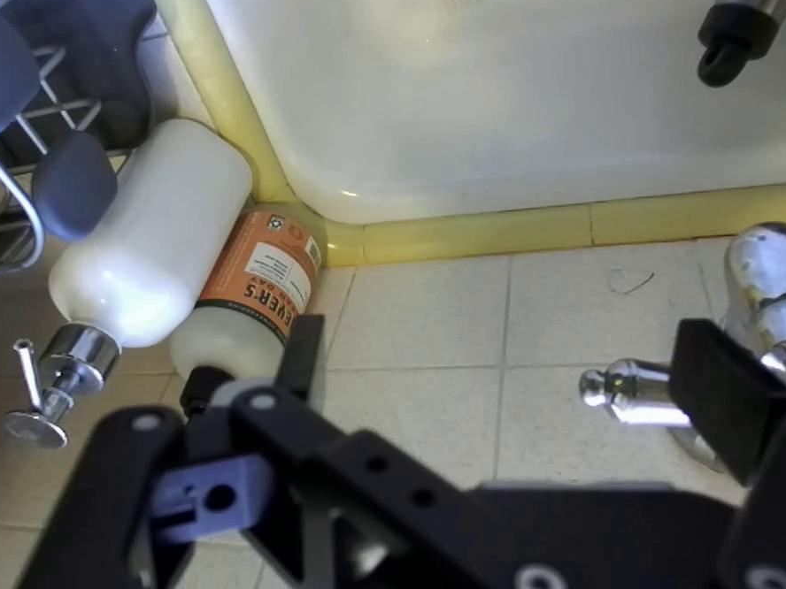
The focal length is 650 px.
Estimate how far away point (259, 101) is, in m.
0.408
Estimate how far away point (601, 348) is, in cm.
35.1
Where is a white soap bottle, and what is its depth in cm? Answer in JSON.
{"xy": [127, 276], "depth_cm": 31.9}
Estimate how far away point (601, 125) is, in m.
0.416
